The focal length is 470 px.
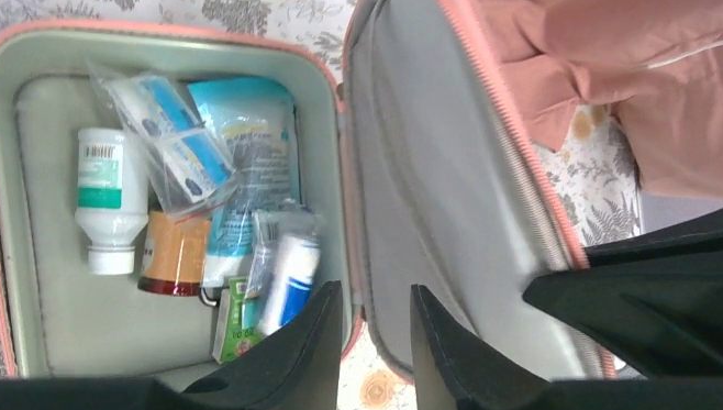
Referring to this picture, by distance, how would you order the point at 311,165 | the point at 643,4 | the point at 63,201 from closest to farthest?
the point at 63,201 < the point at 311,165 < the point at 643,4

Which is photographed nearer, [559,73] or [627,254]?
[627,254]

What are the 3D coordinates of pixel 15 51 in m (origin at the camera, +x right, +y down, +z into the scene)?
(-0.203, -0.090, 0.291)

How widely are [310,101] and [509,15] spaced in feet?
0.989

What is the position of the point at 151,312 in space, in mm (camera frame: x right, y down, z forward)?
(-169, 87, 383)

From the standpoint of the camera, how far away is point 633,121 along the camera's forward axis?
2.032 feet

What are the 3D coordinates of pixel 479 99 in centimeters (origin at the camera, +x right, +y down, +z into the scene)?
(4.3, -3.8, 17.3)

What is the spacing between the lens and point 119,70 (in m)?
0.349

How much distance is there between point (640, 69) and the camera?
0.519 meters

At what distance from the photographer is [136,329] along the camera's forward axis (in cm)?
37.8

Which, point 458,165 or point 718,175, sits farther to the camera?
point 718,175

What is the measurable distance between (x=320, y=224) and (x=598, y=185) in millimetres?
443

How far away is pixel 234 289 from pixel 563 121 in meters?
0.449

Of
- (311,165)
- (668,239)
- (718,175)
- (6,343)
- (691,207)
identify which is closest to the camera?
(668,239)

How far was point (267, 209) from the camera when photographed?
15.67 inches

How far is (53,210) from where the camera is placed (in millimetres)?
355

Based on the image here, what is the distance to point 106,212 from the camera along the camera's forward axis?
12.88 inches

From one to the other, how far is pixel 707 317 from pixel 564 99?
0.486 metres

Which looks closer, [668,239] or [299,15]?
[668,239]

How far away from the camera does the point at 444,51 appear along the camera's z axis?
0.180 metres

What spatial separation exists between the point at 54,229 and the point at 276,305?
171mm

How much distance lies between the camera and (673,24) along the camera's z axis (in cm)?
45.1

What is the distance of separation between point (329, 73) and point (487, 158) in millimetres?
231
